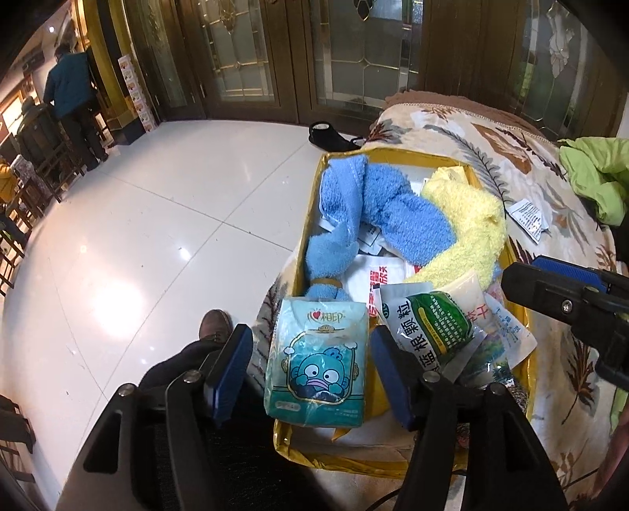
Along the camera's viewing axis, the spot at pixel column 203, row 263 is 76 centimetres out.
Along the camera's viewing axis, the spot at pixel column 466, row 243 is 14 centimetres out.
Along the camera's viewing axis, the spot at pixel column 282, row 138 is 117 centimetres out.
Along the camera's viewing axis, the spot at pixel column 309, row 330 is 13 centimetres out.
Along the camera's viewing axis, the spot at pixel column 390, row 337 is 10 centimetres out.
Along the camera's viewing axis, the spot at pixel column 264, row 176 is 98 centimetres out.
